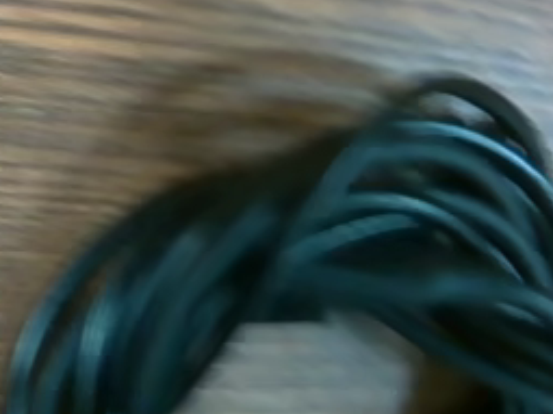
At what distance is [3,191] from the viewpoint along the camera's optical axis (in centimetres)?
10.3

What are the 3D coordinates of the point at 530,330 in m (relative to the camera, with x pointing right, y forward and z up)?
(0.041, 0.125, -0.021)

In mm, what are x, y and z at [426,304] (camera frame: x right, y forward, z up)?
(24, 123, -16)

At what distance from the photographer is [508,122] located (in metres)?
0.13

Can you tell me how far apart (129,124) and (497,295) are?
0.211 ft

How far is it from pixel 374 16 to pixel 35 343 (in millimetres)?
78

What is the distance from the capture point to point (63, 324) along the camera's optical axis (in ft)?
0.36

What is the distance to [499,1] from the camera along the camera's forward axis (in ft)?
0.44

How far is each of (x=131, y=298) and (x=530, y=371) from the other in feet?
0.22

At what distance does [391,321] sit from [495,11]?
0.06m

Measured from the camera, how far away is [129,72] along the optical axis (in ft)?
0.35

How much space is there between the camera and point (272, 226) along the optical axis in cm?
10.5

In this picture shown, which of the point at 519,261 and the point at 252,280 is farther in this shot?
the point at 519,261

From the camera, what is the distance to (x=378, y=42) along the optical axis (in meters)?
0.12

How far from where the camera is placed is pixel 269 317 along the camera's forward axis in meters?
0.12

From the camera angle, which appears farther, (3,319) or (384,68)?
(384,68)

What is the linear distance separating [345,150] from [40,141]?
0.05m

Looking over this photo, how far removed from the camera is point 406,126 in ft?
0.37

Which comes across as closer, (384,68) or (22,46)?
(22,46)

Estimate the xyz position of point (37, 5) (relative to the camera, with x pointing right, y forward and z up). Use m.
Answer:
(-0.035, 0.101, 0.030)

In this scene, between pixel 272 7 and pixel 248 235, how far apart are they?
38 millimetres
